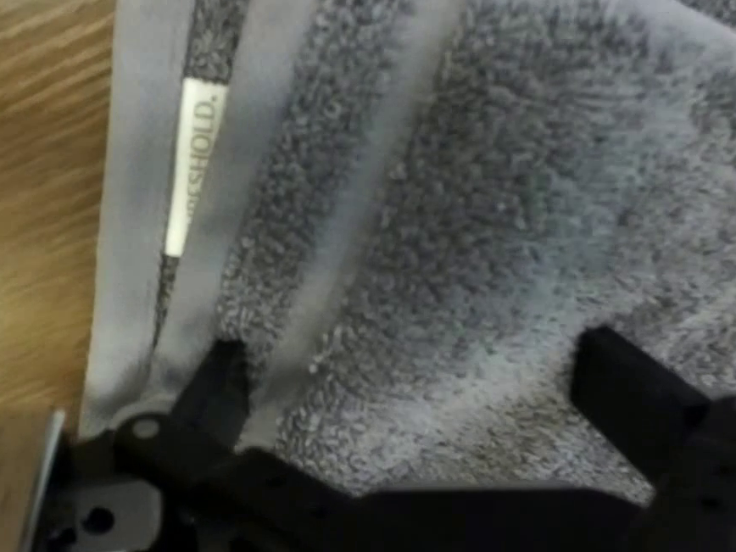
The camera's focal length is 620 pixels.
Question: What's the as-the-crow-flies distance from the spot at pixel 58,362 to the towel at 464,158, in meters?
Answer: About 0.110 meters, straight-line.

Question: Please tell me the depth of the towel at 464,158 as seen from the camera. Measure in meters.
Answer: The depth is 0.133 meters.

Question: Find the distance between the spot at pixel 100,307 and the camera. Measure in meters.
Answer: Its depth is about 0.138 meters.

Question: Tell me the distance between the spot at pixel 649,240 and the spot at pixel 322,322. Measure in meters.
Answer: Estimated: 0.076 meters.

